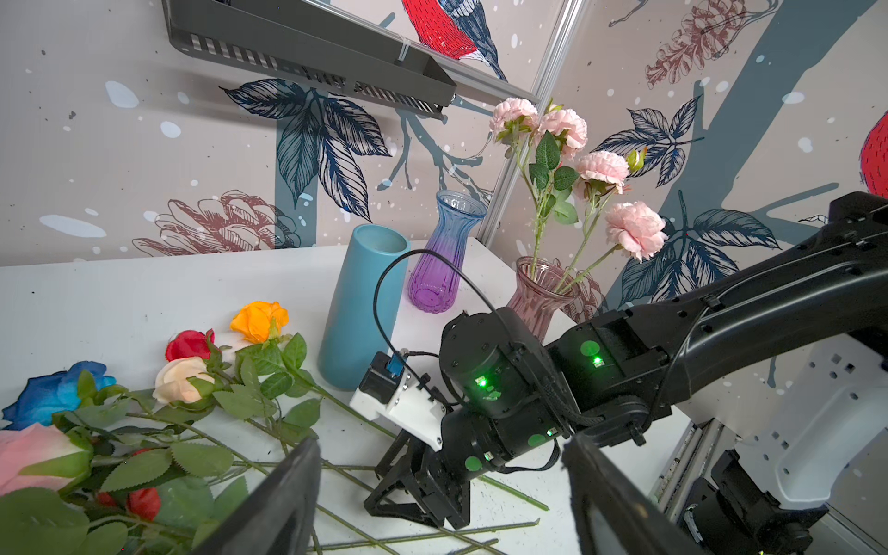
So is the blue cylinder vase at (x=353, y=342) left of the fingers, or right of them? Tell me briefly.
From what I can see, left.
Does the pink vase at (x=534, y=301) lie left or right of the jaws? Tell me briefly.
right
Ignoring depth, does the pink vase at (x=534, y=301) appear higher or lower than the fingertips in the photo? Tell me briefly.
In the photo, the pink vase at (x=534, y=301) appears higher than the fingertips.
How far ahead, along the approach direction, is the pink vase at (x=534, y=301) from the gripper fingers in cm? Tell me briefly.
30.6 centimetres.
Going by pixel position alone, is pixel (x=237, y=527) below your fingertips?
Yes.
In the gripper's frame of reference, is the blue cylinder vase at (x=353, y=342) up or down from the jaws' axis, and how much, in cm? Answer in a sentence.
You'd move 17.2 centimetres down.
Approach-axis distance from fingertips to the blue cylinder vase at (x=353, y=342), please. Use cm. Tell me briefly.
26.4 centimetres.
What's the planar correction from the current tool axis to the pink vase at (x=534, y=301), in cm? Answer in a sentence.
It's 13.3 centimetres right and 14.2 centimetres down in the gripper's frame.
